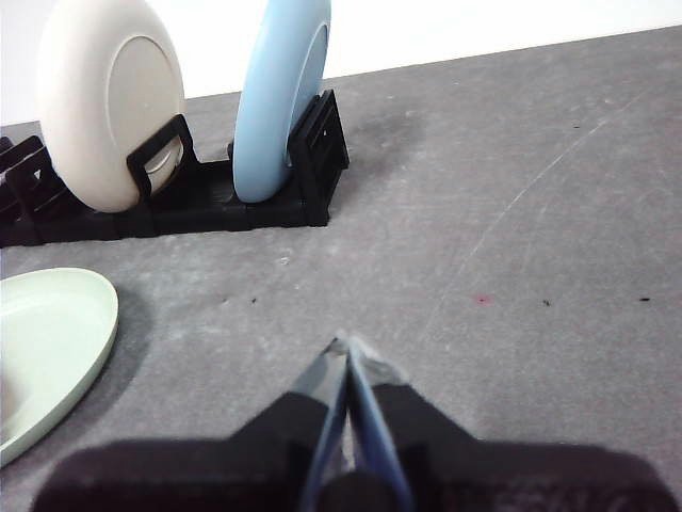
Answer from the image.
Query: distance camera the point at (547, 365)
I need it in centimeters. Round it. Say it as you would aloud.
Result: twenty-five centimetres
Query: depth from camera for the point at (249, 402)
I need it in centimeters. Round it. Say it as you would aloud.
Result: twenty-seven centimetres
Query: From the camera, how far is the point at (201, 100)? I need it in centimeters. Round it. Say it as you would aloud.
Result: seventy-nine centimetres
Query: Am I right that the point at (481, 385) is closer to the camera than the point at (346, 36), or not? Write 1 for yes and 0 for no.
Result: 1
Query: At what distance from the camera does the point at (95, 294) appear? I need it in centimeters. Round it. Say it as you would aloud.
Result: thirty-six centimetres
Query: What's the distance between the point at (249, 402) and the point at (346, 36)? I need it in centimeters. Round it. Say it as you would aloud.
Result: sixty centimetres
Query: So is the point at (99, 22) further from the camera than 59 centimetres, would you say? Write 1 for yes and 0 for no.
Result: 0
